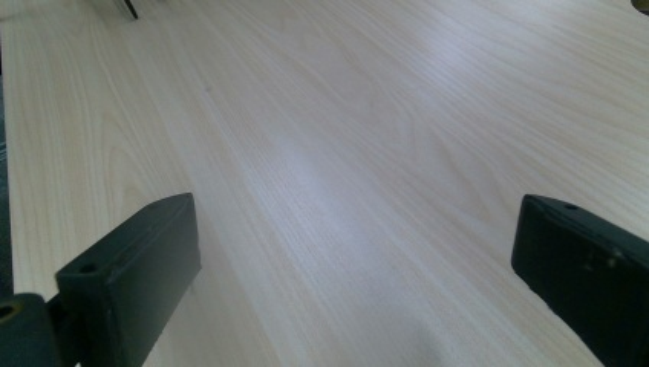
Input: Say whether the spot at pixel (492, 34) is located less than 180 mm from the camera that shot this.
Output: No
Input: Depth of the spot at pixel (216, 283) from the viewer, in millimetres? Tell me briefly.
Output: Approximately 171 mm.
Input: Roughly how far is the spot at pixel (210, 334) from the spot at pixel (19, 266) in the actual scene, in millimetres? Tell me briefly.
Output: Close to 124 mm.
Input: From the camera, how far is the spot at pixel (112, 87), in millimetres? Tell me briefly.
Output: Its depth is about 278 mm.
Input: How much distance separates the camera from the spot at pixel (210, 334), in millimetres? Tell me briefly.
Output: Looks like 157 mm.
Input: Guess how far the spot at pixel (19, 266) is from the lens. Measure in millimetres. Tell me briefly.
Output: It's roughly 187 mm from the lens.
Input: Compare the depth of the spot at pixel (478, 57) and the spot at pixel (178, 340). Which is farther? Tell me briefly.
Output: the spot at pixel (478, 57)
Input: What is the direct line distance between the spot at pixel (478, 57) and the spot at pixel (112, 87), in millimetres? Tell me briefly.
Output: They're about 300 mm apart.
